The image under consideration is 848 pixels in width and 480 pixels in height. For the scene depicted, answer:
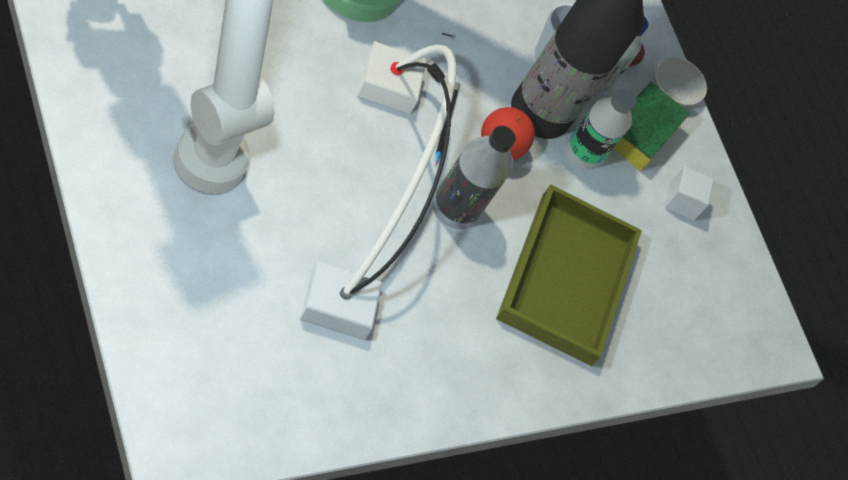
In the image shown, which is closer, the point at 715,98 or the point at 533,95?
the point at 533,95

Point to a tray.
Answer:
(570,275)

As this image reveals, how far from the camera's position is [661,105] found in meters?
2.332

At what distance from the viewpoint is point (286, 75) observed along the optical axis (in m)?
2.197

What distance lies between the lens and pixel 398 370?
2.040 m

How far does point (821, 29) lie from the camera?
3.488 meters

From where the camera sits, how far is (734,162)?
3234mm

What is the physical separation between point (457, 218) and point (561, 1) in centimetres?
44.0

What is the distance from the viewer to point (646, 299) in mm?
2211

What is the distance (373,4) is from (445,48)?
139 millimetres

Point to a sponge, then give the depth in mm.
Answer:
[650,125], 2308 mm

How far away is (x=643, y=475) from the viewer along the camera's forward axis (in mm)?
2832

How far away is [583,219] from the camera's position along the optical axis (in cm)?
223.7

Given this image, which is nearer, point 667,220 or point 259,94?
point 259,94

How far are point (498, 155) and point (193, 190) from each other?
372mm

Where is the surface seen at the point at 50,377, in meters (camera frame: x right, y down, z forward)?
(-0.564, 0.208, 2.574)

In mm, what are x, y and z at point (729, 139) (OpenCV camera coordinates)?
(584, -192, 3259)

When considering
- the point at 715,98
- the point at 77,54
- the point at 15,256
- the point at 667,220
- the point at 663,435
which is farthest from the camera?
the point at 715,98

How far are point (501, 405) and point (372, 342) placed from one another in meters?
0.174
